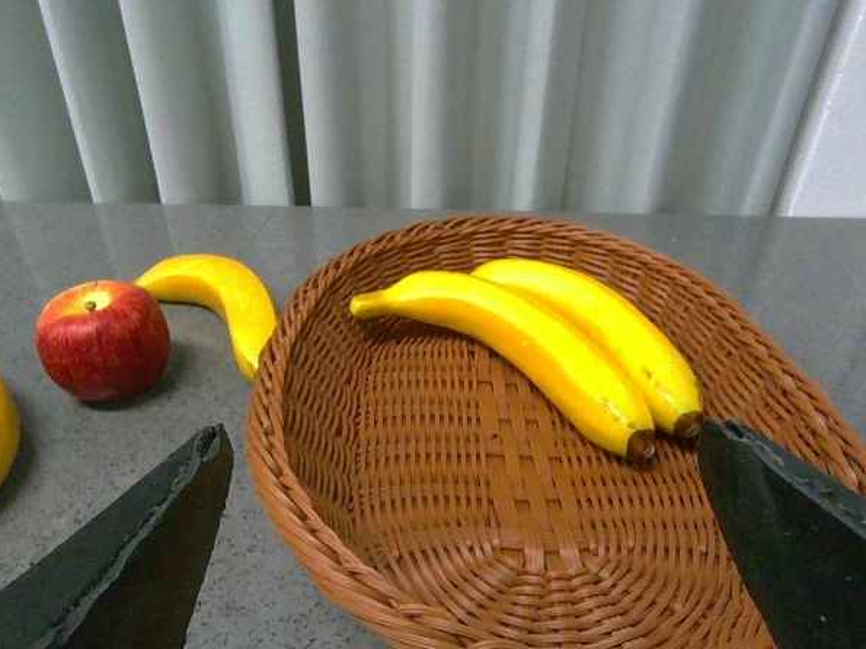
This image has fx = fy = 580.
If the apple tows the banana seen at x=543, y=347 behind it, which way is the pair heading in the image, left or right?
Left
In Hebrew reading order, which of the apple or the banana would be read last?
The apple
